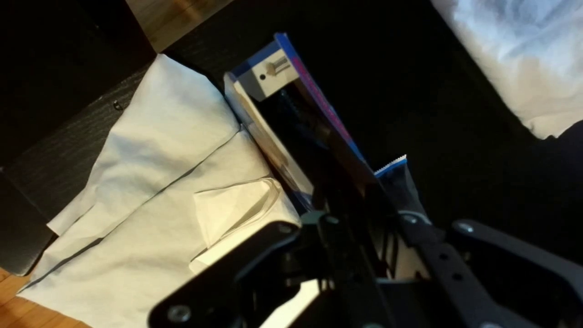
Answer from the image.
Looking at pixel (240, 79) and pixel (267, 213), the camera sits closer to pixel (240, 79).
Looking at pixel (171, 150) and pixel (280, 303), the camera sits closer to pixel (280, 303).
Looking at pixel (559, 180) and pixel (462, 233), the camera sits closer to pixel (462, 233).
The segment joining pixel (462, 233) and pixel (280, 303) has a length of 3 inches.
